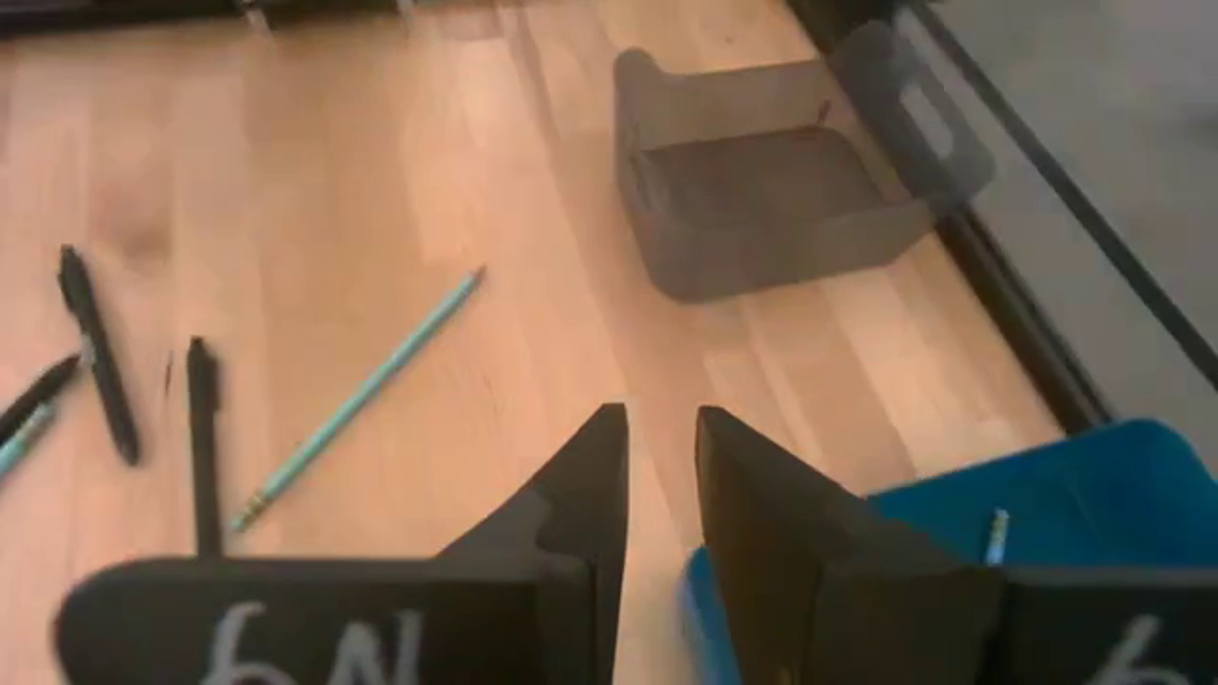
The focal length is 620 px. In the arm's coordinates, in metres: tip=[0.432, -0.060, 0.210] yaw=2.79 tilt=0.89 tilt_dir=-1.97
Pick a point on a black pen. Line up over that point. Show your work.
Black pen: pixel (73, 276)
Where the gripper would land: (602, 604)
Error right in the image ≈ -0.303 m
Error up in the image ≈ 0.165 m
Image right, in the arm's axes = (cos(yaw), sin(yaw)) = (cos(2.79), sin(2.79)) = (-0.939, 0.344)
Image up, in the arm's axes = (-sin(yaw), cos(yaw)) = (-0.344, -0.939)
Move = error right × image right + error up × image up = -0.303 × (-0.939, 0.344) + 0.165 × (-0.344, -0.939) = (0.228, -0.259) m
Goal = tip + move = (0.432, -0.060) + (0.228, -0.259) = (0.660, -0.319) m
Distance to move = √(0.228² + (-0.259)²) = 0.345 m
Already lined up (within 0.02 m)? 0.345 ≥ 0.02, so no
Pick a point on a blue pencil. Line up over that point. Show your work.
Blue pencil: pixel (301, 457)
Where the gripper would land: (602, 604)
Error right in the image ≈ -0.155 m
Error up in the image ≈ 0.066 m
Image right, in the arm's axes = (cos(yaw), sin(yaw)) = (cos(2.79), sin(2.79)) = (-0.939, 0.344)
Image up, in the arm's axes = (-sin(yaw), cos(yaw)) = (-0.344, -0.939)
Move = error right × image right + error up × image up = -0.155 × (-0.939, 0.344) + 0.066 × (-0.344, -0.939) = (0.123, -0.115) m
Goal = tip + move = (0.432, -0.060) + (0.123, -0.115) = (0.555, -0.175) m
Distance to move = √(0.123² + (-0.115)²) = 0.168 m
Already lined up (within 0.02 m)? 0.168 ≥ 0.02, so no
